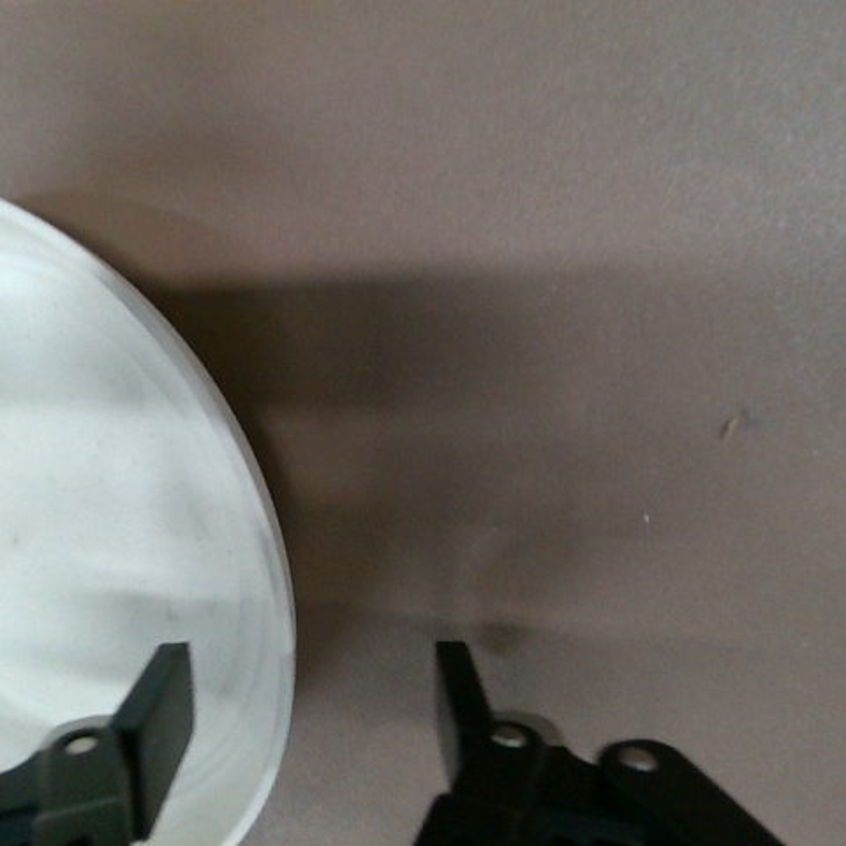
the plate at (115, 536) horizontal side vs hand:
left
Image-frame vertical shift to point the fingers at the plate:
up
